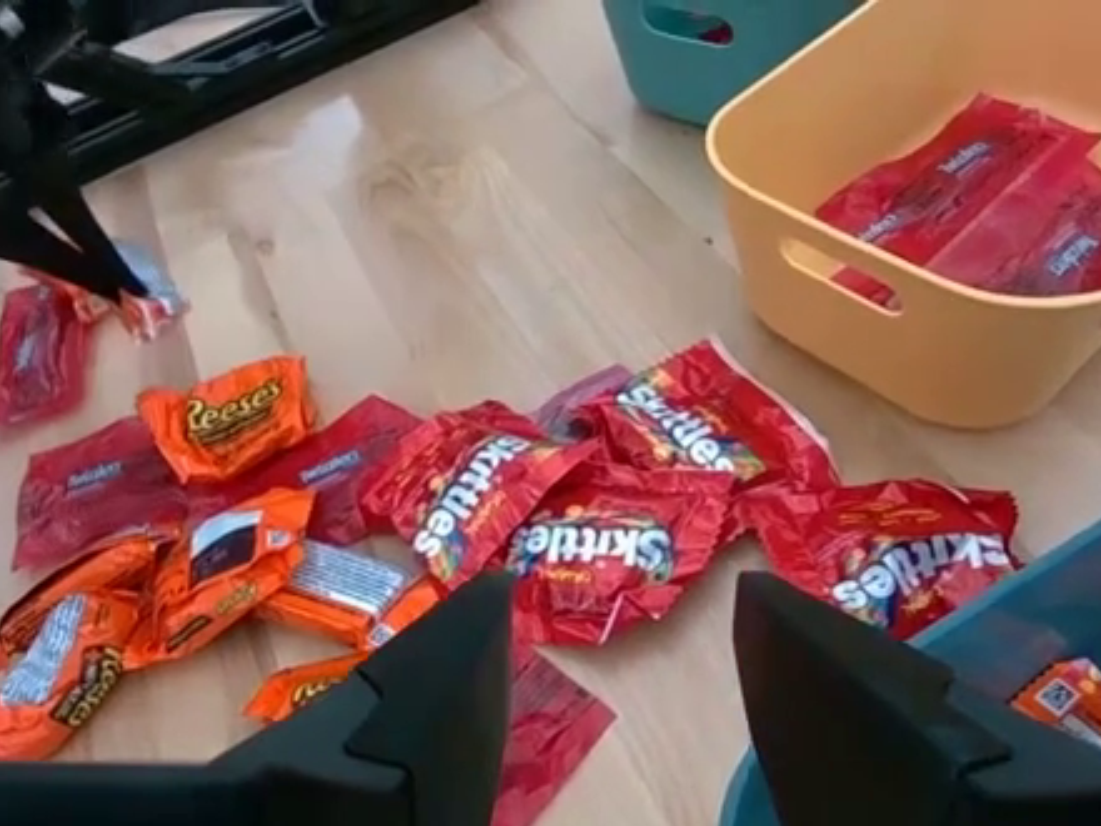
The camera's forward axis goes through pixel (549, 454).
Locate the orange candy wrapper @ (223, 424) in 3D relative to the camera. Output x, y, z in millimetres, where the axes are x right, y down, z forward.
(-137, -13, 340)
